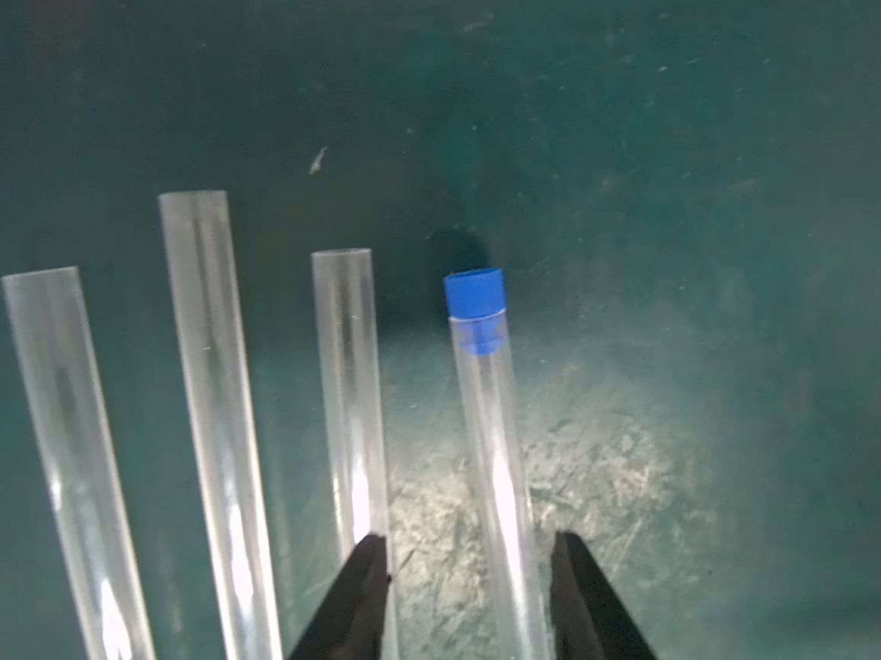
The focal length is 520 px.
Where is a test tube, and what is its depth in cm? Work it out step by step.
Pixel: (44, 294)
Endpoints: (55, 522), (124, 508)
Size in pixels = sqrt((124 - 55)^2 + (522 - 508)^2) = 70 px
Physical size ≈ 1.9 cm
Distance from the camera = focal length * physical size / size in pixels = 520 * 1.9 / 70 = 14.1 cm
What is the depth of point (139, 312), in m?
0.138
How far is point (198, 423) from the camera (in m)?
0.142
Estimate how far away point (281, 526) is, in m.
0.147
